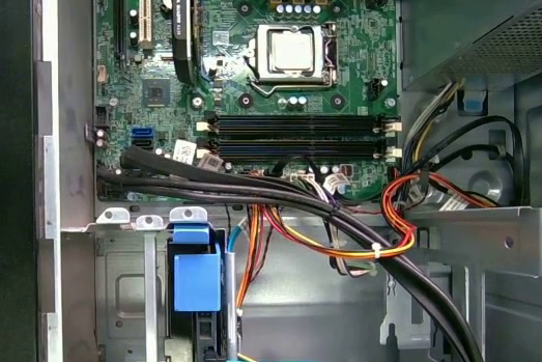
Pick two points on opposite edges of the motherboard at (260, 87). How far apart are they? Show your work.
True size ~ 24.7 cm
Edge pixels: (94, 87), (396, 87)
Apparent size = 396 - 94 = 302 px
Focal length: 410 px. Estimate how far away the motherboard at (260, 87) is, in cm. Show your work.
Depth = focal length * true size / apparent size = 410 * 24.7 / 302 = 33.5 cm
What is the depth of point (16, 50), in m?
0.169
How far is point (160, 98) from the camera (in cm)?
32.8
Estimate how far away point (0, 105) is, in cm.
16.9
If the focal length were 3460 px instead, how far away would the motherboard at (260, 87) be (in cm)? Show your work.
Depth = focal length * true size / apparent size = 3460 * 24.7 / 302 = 283.0 cm
